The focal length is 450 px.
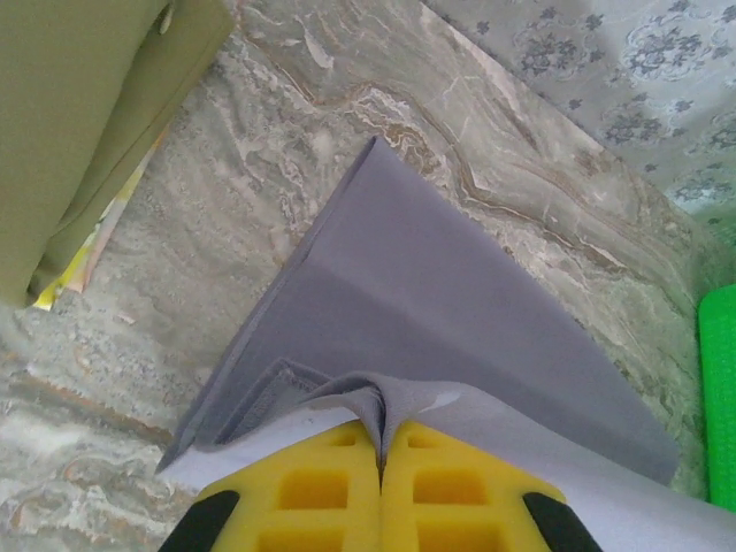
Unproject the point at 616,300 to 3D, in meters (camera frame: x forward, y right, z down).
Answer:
(0.432, 0.234, 0.023)

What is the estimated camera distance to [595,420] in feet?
1.26

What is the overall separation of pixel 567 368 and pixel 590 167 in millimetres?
201

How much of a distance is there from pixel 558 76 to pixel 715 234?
293mm

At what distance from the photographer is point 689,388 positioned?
46.3 cm

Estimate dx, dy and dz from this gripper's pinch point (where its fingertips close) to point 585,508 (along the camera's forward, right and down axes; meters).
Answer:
(0.032, 0.058, 0.030)

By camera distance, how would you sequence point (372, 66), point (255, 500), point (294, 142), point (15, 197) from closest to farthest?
point (255, 500) < point (15, 197) < point (294, 142) < point (372, 66)

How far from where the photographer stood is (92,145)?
198mm

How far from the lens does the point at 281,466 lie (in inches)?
2.78

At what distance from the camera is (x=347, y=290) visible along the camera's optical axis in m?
0.30

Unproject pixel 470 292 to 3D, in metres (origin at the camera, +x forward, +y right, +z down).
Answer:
(0.348, 0.075, 0.012)

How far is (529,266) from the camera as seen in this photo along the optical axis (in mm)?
387

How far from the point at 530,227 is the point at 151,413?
321 millimetres

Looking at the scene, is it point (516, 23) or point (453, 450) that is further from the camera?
point (516, 23)

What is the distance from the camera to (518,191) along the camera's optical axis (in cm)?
39.3

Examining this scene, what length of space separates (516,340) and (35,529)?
32.2 cm

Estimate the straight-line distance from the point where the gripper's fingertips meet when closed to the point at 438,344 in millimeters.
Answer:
239

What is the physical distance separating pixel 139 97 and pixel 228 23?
0.08 m

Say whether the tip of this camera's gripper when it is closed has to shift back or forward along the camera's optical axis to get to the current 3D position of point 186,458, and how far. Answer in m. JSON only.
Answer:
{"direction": "forward", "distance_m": 0.147}

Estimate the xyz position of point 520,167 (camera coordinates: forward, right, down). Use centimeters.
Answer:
(39.9, 13.0, -9.7)

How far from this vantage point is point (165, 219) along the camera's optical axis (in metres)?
0.26

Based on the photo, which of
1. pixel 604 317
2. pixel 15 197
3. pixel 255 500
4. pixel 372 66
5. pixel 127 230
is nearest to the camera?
pixel 255 500

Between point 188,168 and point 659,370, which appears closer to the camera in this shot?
point 188,168

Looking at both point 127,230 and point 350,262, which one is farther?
point 350,262

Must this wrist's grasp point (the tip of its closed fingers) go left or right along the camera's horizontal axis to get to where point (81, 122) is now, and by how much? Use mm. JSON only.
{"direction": "left", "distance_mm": 127}

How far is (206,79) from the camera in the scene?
286mm

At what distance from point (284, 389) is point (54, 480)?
122 mm
